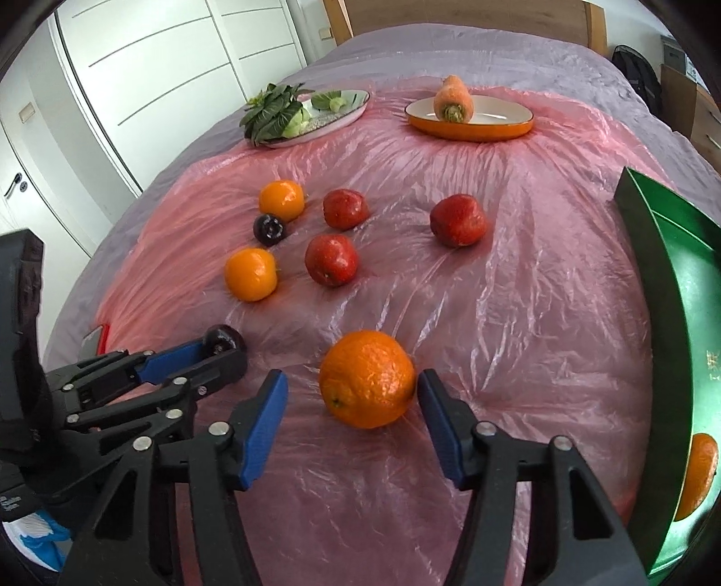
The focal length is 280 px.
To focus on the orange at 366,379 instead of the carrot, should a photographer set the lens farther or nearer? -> Nearer
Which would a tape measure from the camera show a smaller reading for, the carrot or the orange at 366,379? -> The orange
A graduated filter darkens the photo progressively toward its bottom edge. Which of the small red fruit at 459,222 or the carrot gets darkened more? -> The small red fruit
